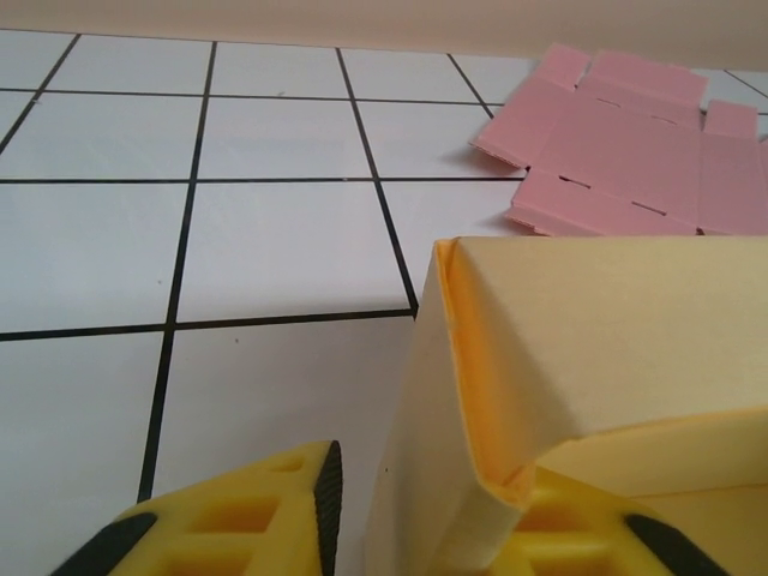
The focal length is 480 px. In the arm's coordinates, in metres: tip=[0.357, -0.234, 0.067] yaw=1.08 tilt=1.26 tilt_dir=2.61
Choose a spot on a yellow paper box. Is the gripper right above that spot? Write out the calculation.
Yellow paper box: pixel (598, 360)
Spot straight below the gripper: (388, 463)
Offset right in the picture ≈ 0.021 m
Offset up in the picture ≈ -0.007 m, after correcting for the viewing angle (in raw pixels, the point is above the landing spot)
Picture right, in the arm's axes = (cos(yaw), sin(yaw)) = (cos(1.08), sin(1.08)) = (0.471, 0.882)
Picture up, in the arm's axes = (-sin(yaw), cos(yaw)) = (-0.882, 0.471)
Move = offset right × picture right + offset up × picture up = 0.021 × (0.471, 0.882) + (-0.007) × (-0.882, 0.471) = (0.016, 0.015) m
New position = tip + move = (0.357, -0.234) + (0.016, 0.015) = (0.373, -0.219) m
Length of the move = √(0.016² + 0.015²) = 0.022 m
Lined up (within 0.02 m)? 0.022 ≥ 0.02, so no
